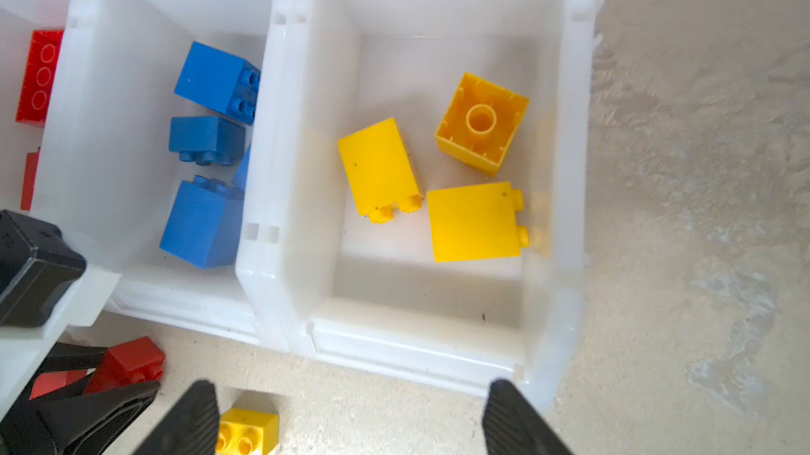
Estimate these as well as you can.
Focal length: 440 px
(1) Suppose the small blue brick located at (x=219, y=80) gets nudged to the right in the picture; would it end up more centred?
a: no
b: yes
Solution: b
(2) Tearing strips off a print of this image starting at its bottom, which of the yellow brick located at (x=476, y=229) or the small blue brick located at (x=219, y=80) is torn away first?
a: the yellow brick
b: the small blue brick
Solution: a
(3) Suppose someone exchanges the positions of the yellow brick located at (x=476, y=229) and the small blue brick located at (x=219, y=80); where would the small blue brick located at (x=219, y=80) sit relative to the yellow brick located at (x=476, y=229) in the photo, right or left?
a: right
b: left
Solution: a
